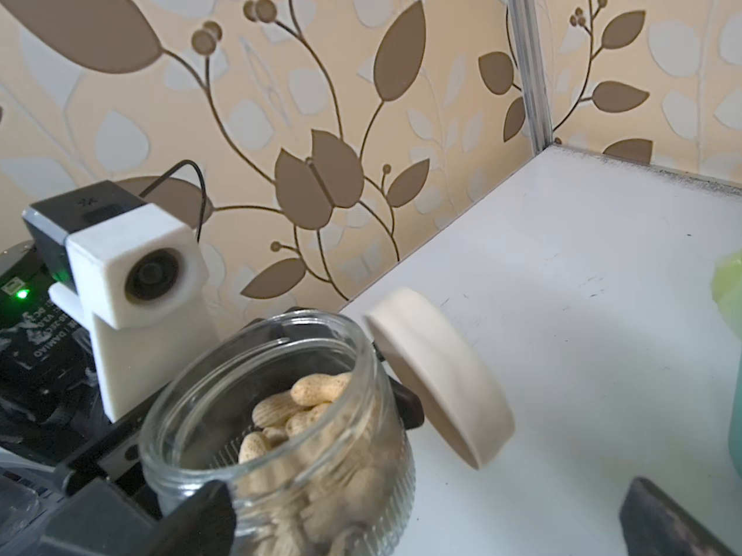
### what's the forward distance to the tall jar seen at (320,497) from the fingertips along the gripper's axis
Close to 0.6 inches.

### Would you say the tall jar seen at (320,497) is left or right of the gripper?
Left, I think.

